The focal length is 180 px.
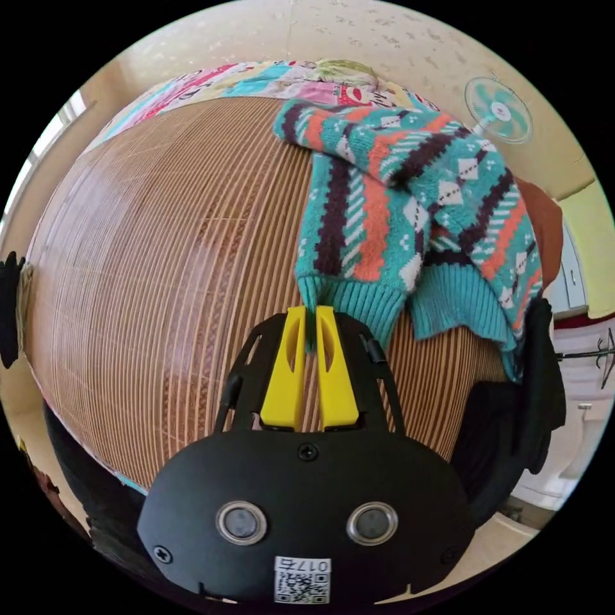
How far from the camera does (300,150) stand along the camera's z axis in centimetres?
21.1

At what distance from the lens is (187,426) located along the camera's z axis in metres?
0.153
